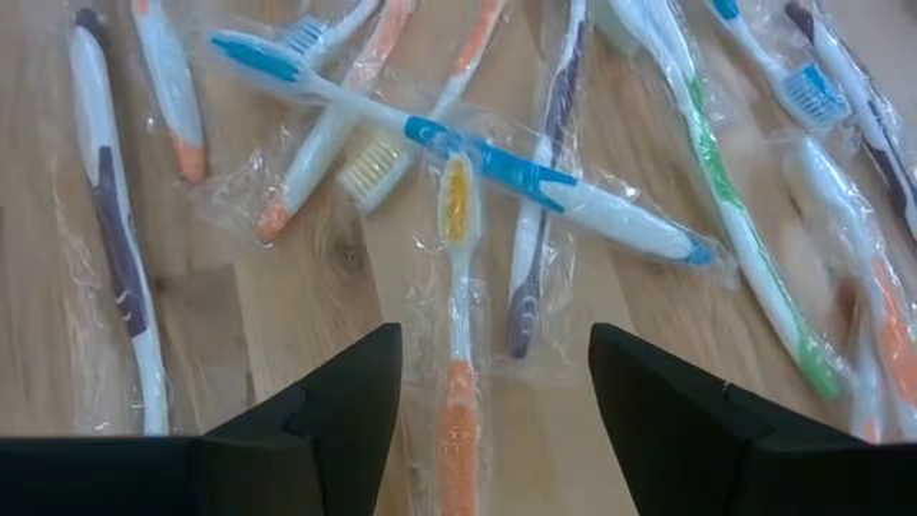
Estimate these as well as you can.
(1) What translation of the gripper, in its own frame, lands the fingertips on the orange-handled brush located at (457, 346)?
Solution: Left by 1.2 cm; down by 2.4 cm; forward by 4.0 cm.
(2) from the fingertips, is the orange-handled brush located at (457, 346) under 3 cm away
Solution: No.
